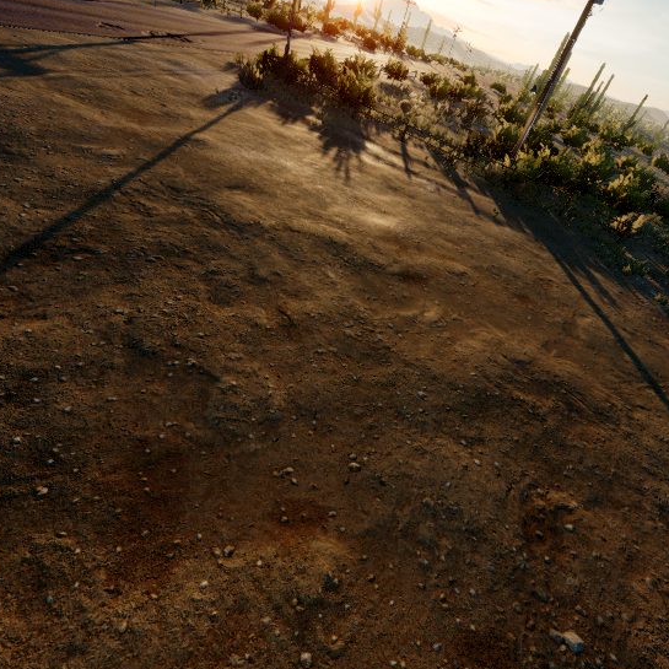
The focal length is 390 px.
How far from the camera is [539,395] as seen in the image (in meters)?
6.05

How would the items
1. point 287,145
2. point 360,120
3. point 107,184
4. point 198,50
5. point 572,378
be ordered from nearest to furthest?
point 572,378, point 107,184, point 287,145, point 360,120, point 198,50

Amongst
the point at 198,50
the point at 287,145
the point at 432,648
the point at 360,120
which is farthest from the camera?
the point at 198,50

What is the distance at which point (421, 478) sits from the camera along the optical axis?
14.2ft

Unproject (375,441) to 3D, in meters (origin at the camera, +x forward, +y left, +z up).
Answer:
(4.59, -0.49, -1.27)

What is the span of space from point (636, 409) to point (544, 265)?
5.33m

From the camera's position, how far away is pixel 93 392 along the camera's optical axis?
415 centimetres

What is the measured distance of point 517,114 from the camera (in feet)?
121

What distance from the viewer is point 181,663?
8.94 feet

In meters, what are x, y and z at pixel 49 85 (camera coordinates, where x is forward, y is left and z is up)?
(10.00, 6.79, 5.96)

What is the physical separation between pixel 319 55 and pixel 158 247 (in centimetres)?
2122

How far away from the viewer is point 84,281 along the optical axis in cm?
534

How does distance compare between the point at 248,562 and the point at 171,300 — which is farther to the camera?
the point at 171,300

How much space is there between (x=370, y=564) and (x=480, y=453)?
82.2 inches

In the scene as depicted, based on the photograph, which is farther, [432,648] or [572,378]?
[572,378]

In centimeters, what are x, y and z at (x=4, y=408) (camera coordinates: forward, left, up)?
(380, 304, -69)

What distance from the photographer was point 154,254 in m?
6.16

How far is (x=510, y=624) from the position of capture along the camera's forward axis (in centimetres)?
340

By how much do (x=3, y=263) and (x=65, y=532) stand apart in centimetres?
377

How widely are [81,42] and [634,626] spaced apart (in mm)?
19862

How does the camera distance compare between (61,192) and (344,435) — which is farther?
(61,192)

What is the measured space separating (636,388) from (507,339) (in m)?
2.66

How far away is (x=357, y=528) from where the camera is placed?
12.3ft
